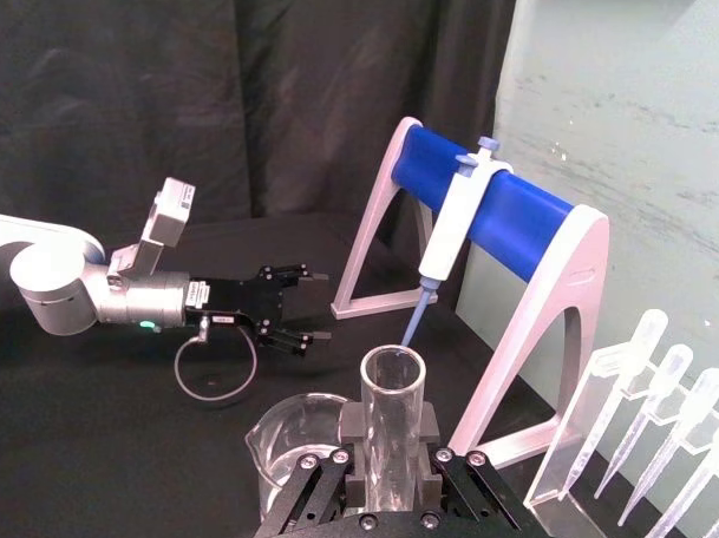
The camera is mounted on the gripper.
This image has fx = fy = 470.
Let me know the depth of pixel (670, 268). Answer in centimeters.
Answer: ~68.4 cm
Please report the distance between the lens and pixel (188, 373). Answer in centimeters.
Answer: ~53.5 cm
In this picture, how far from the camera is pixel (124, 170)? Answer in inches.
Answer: ~30.6 in
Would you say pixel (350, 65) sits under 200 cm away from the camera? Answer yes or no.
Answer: yes
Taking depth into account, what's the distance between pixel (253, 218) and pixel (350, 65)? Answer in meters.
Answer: ~0.339 m
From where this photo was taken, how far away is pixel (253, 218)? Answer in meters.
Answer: ~0.915 m
